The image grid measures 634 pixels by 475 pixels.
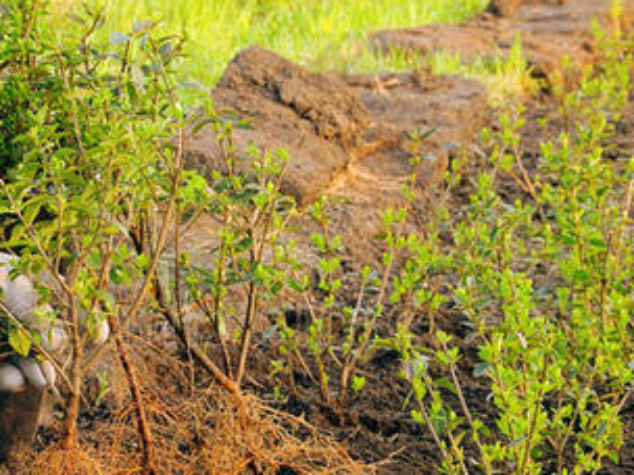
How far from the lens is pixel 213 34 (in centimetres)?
559

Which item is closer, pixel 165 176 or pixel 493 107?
pixel 165 176

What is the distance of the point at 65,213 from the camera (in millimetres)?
1935

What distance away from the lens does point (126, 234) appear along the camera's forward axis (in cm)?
210

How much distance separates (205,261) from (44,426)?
0.79 m

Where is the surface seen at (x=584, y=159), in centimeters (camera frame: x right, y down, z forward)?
(60, -18, 318)

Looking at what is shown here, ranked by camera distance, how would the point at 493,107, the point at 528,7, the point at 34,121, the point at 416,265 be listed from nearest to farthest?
the point at 34,121 → the point at 416,265 → the point at 493,107 → the point at 528,7

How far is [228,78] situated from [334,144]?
1.29 feet

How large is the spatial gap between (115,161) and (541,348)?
78cm

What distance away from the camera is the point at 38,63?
2397 mm

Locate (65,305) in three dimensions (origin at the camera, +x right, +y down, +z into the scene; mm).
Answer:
(-384, 103, 2074)

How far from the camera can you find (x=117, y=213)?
2154 millimetres

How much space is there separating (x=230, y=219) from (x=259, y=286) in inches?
5.5

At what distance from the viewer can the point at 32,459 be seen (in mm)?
2231

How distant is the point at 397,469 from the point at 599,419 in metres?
0.46

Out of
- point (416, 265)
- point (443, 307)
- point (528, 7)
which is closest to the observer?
point (416, 265)

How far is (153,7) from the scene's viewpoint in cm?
563

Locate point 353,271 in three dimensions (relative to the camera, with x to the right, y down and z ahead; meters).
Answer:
(0.09, 0.09, 3.54)

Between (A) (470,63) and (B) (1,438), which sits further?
(A) (470,63)

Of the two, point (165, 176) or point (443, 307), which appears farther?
point (443, 307)

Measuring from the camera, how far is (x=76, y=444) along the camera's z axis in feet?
6.99

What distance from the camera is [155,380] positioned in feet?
8.43

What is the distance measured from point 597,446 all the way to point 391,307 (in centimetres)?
114
